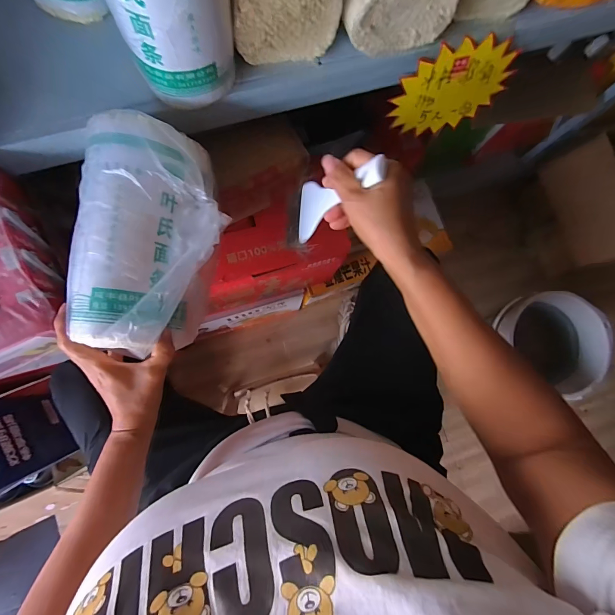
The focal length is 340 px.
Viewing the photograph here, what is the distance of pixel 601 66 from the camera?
696 millimetres

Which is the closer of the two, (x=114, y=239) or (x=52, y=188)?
(x=114, y=239)

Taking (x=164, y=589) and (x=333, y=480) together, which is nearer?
(x=164, y=589)

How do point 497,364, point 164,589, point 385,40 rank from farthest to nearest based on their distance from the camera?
point 385,40 → point 497,364 → point 164,589

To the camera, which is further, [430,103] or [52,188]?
[430,103]

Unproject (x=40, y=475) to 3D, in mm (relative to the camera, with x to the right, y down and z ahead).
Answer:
(-565, 355, 719)

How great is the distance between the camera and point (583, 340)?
0.866m

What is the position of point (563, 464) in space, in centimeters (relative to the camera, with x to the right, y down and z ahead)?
(18.3, 11.2, 24.3)

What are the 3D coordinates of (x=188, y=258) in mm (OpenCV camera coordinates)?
(-116, -48, 332)

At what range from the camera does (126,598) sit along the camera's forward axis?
0.564ft

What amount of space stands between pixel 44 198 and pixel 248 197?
24.6 cm

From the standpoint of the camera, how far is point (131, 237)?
1.105ft

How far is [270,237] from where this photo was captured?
0.544m

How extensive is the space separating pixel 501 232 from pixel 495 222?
39mm

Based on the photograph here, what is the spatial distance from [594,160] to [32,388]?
1349 mm

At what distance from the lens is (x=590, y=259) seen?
916 mm

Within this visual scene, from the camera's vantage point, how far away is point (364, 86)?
1.453ft

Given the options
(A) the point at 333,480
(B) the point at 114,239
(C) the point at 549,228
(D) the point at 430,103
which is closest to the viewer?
(A) the point at 333,480

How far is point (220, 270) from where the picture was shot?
1.741ft

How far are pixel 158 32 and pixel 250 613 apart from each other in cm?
41.2

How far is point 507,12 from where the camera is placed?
1.340ft

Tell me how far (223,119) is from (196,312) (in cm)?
24.5

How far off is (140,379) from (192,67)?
12.31 inches
